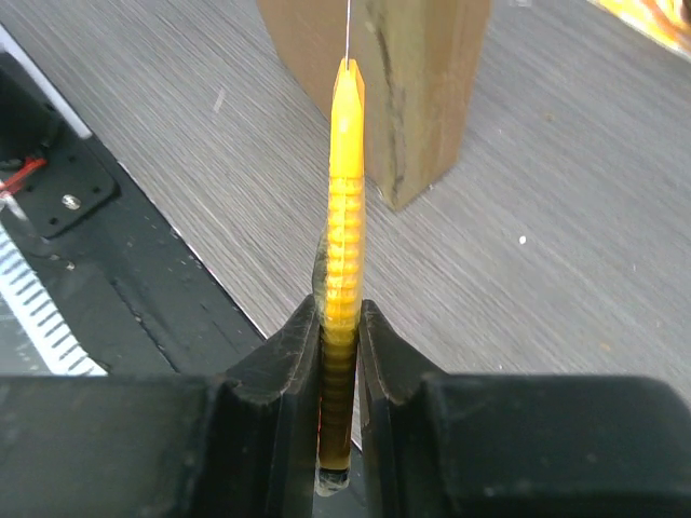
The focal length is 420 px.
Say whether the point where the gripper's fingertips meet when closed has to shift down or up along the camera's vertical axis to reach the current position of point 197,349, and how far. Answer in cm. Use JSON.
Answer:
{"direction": "down", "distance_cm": 4.7}

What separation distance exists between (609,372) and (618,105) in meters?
0.223

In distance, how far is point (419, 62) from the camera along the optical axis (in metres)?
0.193

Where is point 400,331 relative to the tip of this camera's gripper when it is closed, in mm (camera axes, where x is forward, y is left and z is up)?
(151, -40, -34)

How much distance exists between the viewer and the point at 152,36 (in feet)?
1.312

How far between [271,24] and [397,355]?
1.054ft

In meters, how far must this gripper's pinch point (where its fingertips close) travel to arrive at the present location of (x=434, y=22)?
0.127

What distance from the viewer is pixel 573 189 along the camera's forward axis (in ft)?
1.082

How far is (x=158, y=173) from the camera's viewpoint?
1.151 feet

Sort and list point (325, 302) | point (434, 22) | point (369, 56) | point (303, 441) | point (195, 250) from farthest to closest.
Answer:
point (195, 250)
point (369, 56)
point (434, 22)
point (325, 302)
point (303, 441)

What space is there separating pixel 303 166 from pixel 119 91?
191mm

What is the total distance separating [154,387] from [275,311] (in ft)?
0.915

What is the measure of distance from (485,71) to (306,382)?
1.206 ft

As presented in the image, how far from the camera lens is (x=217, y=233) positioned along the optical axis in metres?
0.331

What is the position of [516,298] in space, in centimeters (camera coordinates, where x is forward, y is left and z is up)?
(30.5, -12.2, -2.9)

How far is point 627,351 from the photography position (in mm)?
289

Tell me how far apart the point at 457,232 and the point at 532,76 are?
16.6cm

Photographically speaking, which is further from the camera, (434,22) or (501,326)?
(501,326)

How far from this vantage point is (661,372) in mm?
284

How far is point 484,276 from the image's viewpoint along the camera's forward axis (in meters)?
0.311

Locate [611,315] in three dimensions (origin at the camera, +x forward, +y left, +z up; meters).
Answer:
(0.297, -0.188, -0.041)

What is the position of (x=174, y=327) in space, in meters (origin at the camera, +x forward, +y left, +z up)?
(0.308, 0.126, -0.050)

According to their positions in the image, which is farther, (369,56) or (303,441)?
(369,56)

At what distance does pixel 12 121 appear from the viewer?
31.5cm

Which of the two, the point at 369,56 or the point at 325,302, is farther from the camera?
the point at 369,56

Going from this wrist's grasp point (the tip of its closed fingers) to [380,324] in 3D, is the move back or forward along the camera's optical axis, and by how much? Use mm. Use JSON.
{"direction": "back", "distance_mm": 34}

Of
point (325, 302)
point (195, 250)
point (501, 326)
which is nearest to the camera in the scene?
point (325, 302)
